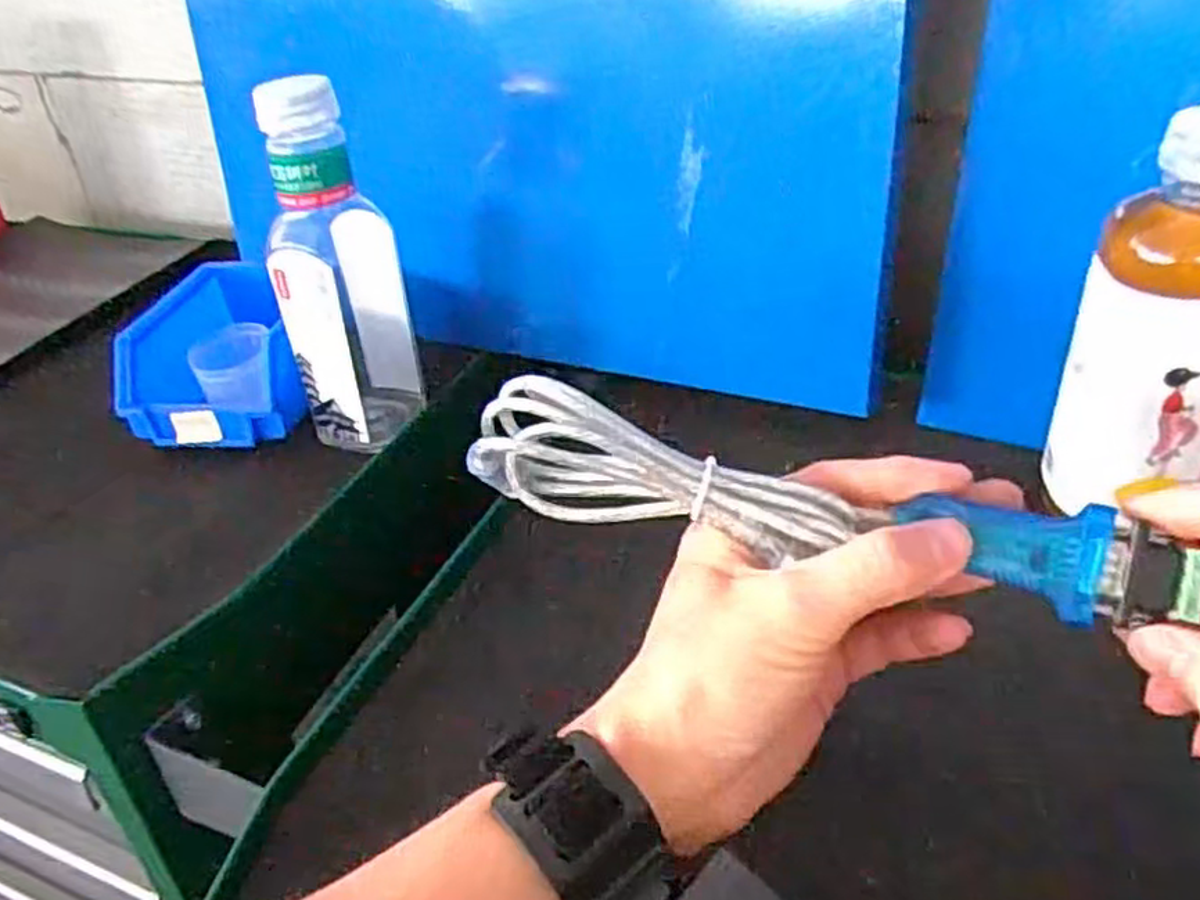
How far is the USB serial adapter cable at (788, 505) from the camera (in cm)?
30.2
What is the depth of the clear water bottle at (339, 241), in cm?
53.3
